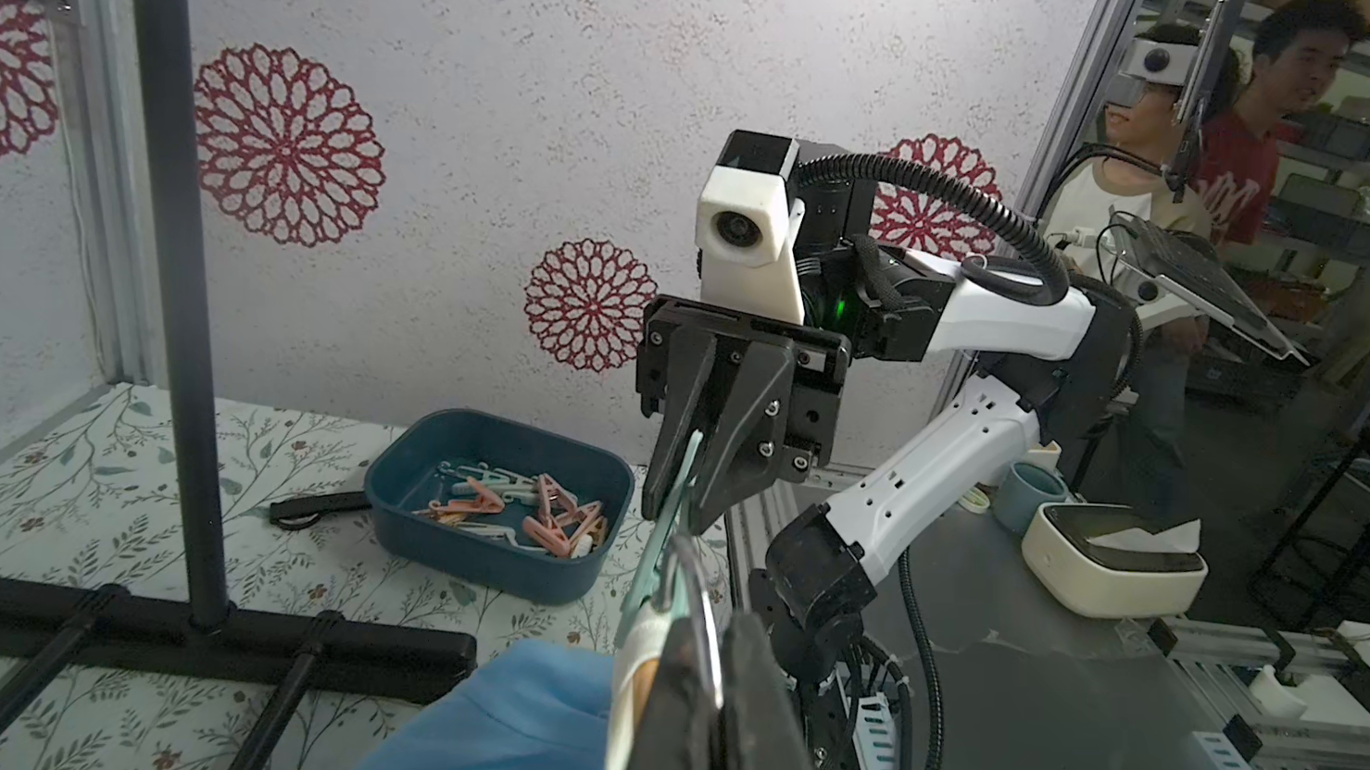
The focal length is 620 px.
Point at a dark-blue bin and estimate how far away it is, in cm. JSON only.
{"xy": [467, 435], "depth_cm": 70.4}
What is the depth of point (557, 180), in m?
0.72
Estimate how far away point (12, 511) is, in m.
0.54
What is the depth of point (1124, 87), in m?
0.72
